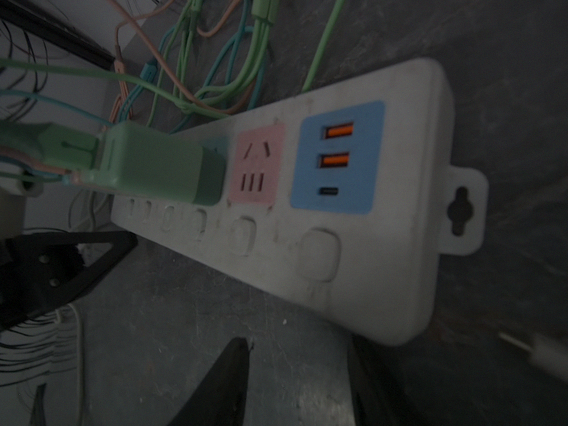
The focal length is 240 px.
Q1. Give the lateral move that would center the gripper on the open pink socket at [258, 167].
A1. 1.6 cm to the left

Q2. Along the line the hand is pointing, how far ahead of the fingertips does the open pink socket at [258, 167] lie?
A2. 4.3 cm

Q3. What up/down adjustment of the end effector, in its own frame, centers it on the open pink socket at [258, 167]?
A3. 5.5 cm up

